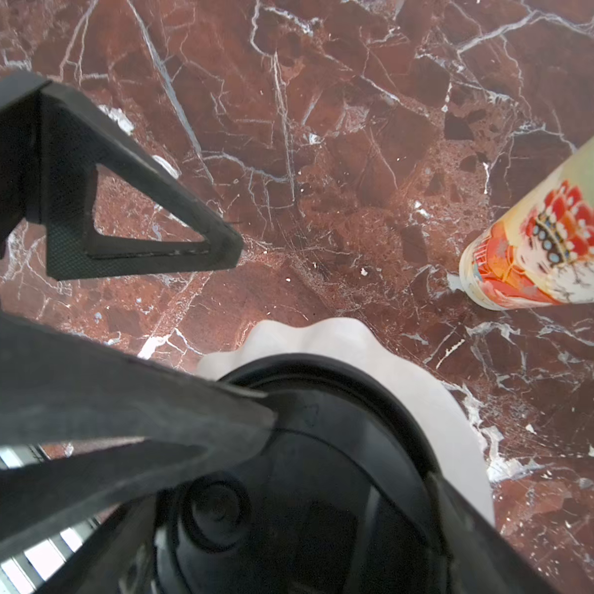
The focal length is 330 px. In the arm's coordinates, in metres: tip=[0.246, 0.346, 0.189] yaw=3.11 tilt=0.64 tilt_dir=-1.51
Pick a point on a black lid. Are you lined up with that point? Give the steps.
Black lid: at (317, 489)
Going straight down, the gripper lands at: (294, 489)
Gap right in the image ≈ 0.007 m
Gap up in the image ≈ 0.004 m
Image right, in the arm's axes = (cos(yaw), sin(yaw)) = (cos(3.11), sin(3.11)) = (-1.000, 0.032)
Image up, in the arm's axes = (-sin(yaw), cos(yaw)) = (-0.032, -1.000)
Move = gap right × image right + gap up × image up = 0.007 × (-1.000, 0.032) + 0.004 × (-0.032, -1.000) = (-0.007, -0.004) m
Target = tip + move = (0.246, 0.346) + (-0.007, -0.004) = (0.239, 0.342) m
Distance to move = √((-0.007)² + (-0.004)²) = 0.008 m
Lined up (within 0.02 m)? 0.008 < 0.02, so yes
